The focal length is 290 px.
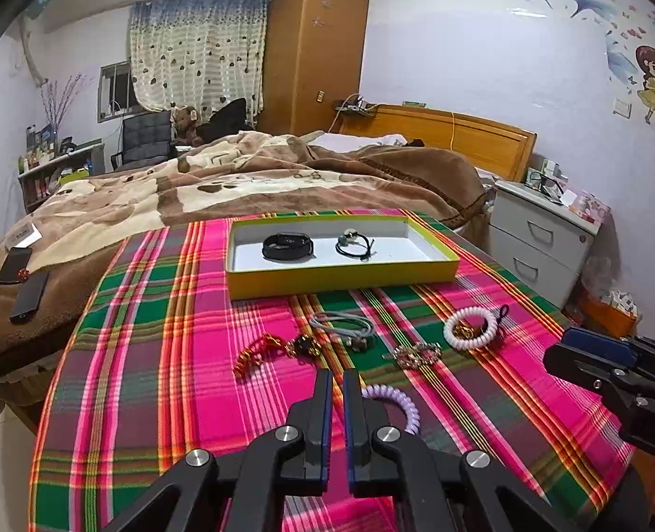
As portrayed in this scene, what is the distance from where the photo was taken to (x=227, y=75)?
2.139m

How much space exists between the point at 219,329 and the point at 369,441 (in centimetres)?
20.8

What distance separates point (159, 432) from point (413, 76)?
6.802 feet

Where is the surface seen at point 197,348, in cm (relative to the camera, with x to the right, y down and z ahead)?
(-11.3, 6.8, 22.3)

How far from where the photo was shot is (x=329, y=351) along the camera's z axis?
23.4 centimetres

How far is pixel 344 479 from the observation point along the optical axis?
137mm

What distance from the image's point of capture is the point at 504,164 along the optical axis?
1125mm

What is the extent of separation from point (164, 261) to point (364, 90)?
218.2 centimetres

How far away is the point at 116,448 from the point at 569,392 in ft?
1.287

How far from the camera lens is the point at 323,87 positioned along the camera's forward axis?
6.211 feet

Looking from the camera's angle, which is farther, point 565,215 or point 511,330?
point 565,215

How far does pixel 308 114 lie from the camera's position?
1.953 meters

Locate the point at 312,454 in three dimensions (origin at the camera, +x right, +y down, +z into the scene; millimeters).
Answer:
(-5, 52, 68)

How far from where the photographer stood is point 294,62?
68.10 inches

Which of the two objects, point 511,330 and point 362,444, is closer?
point 362,444

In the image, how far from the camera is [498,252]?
0.913 metres

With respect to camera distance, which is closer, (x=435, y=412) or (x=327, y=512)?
(x=327, y=512)
